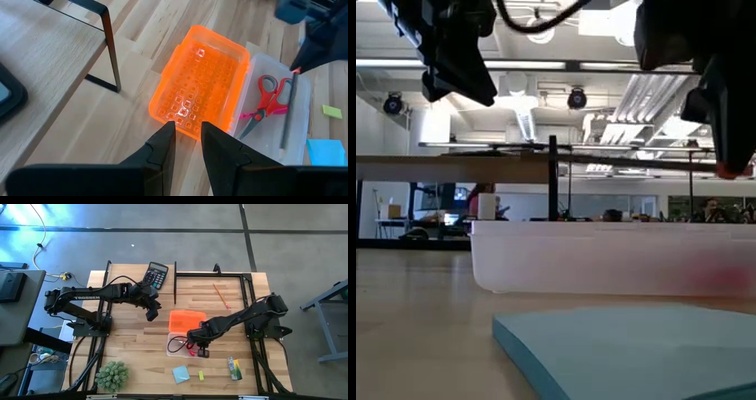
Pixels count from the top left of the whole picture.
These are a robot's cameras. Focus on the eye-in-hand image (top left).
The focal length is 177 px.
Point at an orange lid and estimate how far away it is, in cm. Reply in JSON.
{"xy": [198, 82], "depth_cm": 35.0}
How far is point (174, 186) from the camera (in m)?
0.276
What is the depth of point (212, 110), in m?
0.333
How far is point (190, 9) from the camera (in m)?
0.421
